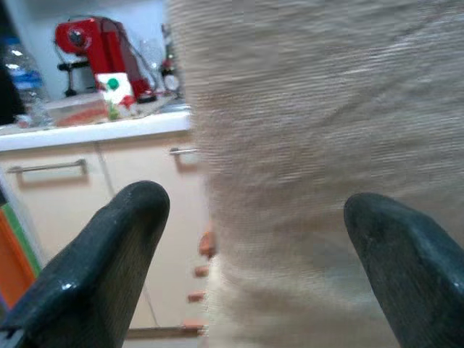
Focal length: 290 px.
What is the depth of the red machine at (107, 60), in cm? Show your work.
Physical size ~ 15.0 cm
Edge pixels: (96, 75), (127, 36)
Apparent size = sqrt((127 - 96)**2 + (75 - 36)**2) = 50 px
Depth = focal length * physical size / apparent size = 290 * 15.0 / 50 = 87.0 cm
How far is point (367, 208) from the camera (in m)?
0.087
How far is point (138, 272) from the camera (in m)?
0.078
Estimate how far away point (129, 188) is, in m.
0.091
